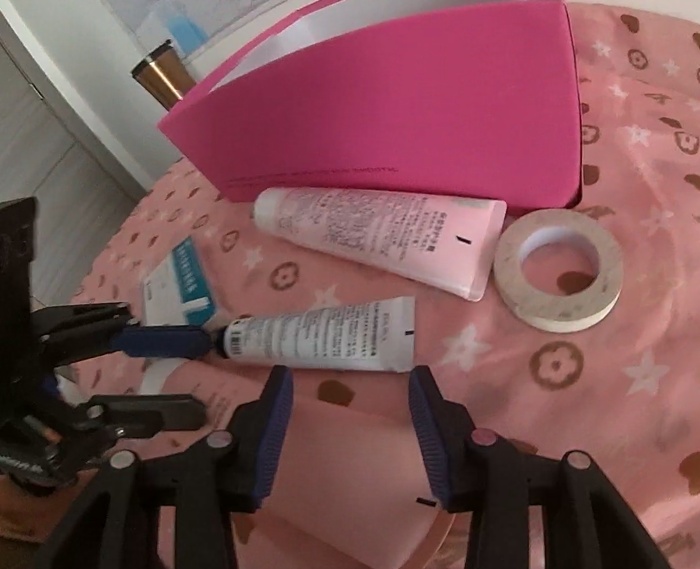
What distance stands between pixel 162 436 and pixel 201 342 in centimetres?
7.1

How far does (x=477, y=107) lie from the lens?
110 millimetres

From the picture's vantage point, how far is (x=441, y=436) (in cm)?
7.8

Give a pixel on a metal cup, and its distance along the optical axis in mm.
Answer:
(162, 73), 390 mm

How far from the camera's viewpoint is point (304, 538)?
4.07 inches

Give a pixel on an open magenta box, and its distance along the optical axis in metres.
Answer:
[417, 108], 0.124 metres

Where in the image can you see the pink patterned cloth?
[662,358]

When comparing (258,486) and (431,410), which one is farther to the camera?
(431,410)

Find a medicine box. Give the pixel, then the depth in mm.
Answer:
(181,282), 220 mm

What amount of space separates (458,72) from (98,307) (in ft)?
0.765

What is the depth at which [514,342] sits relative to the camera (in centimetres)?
11.8

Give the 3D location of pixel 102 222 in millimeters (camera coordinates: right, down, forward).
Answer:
(-1073, -278, 1148)

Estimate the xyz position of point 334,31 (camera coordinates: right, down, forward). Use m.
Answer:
(-0.018, -0.302, 0.315)

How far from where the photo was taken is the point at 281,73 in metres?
0.134

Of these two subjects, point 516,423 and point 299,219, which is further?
point 299,219

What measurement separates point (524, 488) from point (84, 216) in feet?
5.198

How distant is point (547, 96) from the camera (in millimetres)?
89

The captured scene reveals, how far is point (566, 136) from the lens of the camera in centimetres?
9.9

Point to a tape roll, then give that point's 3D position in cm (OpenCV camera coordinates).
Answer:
[558,271], at (9.1, -0.6, 12.5)

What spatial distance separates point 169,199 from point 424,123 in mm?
390

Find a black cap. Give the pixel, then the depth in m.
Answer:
(219, 342), 0.166 m

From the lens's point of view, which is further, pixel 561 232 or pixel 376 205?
pixel 376 205

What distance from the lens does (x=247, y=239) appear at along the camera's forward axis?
0.792ft
